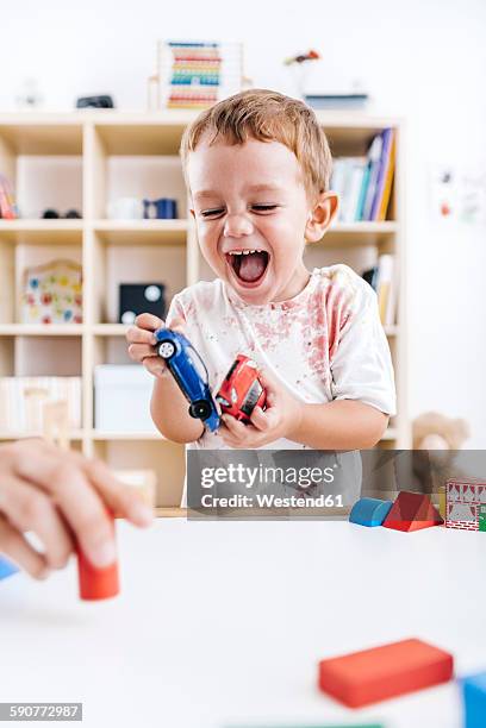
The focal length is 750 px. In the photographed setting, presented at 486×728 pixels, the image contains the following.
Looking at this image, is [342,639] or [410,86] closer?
[342,639]

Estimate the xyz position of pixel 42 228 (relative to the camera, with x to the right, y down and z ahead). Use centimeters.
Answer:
(-63, -42, 237)

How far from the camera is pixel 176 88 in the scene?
236 centimetres

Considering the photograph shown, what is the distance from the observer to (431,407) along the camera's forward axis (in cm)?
265

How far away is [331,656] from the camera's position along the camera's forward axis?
33 centimetres

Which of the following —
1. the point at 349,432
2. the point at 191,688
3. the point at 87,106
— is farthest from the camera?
the point at 87,106

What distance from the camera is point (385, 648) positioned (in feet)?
1.02

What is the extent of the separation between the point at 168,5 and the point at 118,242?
2.78 feet

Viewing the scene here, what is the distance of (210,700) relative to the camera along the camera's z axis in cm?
29

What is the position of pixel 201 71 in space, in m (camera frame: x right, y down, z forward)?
(-0.13, -0.90, 2.32)

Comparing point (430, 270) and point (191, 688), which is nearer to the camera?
point (191, 688)

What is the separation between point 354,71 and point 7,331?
1.49 meters

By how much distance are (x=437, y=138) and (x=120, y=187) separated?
1136 millimetres

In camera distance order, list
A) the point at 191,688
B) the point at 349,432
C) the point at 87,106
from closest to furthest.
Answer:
the point at 191,688 < the point at 349,432 < the point at 87,106

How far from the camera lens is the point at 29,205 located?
8.66 feet

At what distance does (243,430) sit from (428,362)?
2.19 m

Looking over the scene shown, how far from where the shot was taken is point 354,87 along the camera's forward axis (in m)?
2.60

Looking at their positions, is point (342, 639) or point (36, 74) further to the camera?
point (36, 74)

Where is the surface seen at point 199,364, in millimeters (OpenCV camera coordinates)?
(-32, 0, 561)

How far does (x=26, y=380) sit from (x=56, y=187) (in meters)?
0.72

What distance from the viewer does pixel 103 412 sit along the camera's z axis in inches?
92.7

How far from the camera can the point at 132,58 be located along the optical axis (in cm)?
261

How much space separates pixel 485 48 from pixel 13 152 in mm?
1703
